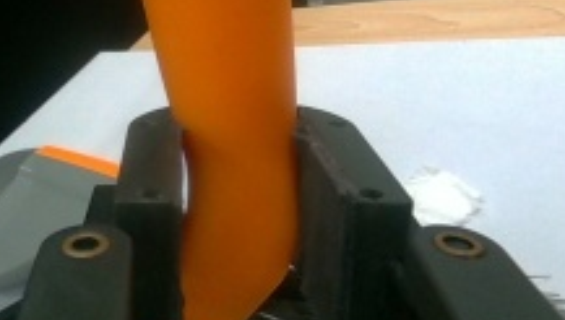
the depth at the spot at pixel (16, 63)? Approx. 0.667 m
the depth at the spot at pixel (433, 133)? Approx. 0.334 m
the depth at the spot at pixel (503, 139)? Approx. 0.314 m
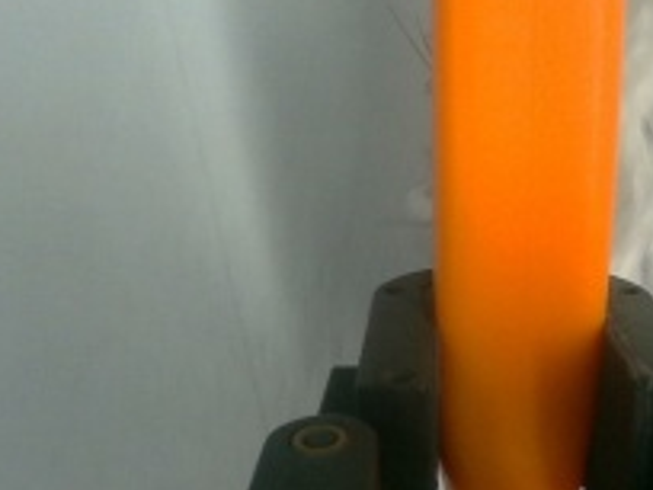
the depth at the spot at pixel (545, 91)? Approx. 0.077 m
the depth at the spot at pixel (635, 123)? Approx. 0.161 m
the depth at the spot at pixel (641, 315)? Approx. 0.086 m
